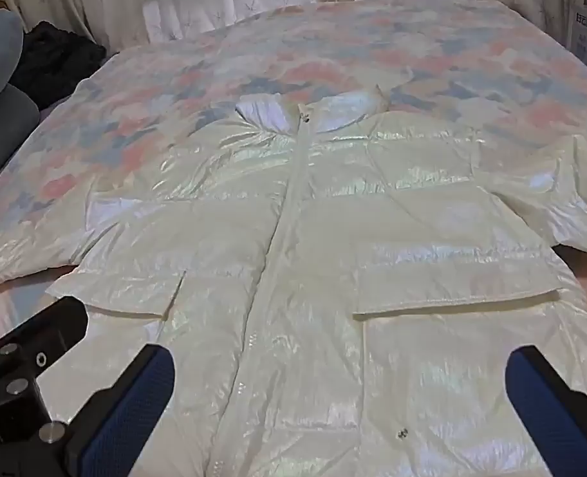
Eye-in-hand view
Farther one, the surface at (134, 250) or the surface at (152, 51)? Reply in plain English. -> Comparing the surface at (152, 51) and the surface at (134, 250), the more distant object is the surface at (152, 51).
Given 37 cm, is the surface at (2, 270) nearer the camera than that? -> No.
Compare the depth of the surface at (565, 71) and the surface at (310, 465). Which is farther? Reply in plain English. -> Comparing the surface at (565, 71) with the surface at (310, 465), the object at greater depth is the surface at (565, 71).
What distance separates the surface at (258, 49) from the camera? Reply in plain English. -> From the lens, the surface at (258, 49) is about 96.6 cm away.
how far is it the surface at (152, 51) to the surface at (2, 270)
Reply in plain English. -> From the surface at (152, 51) to the surface at (2, 270) it is 104.6 cm.
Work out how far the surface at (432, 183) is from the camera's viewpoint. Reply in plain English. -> Looking through the camera, the surface at (432, 183) is about 42.7 cm away.
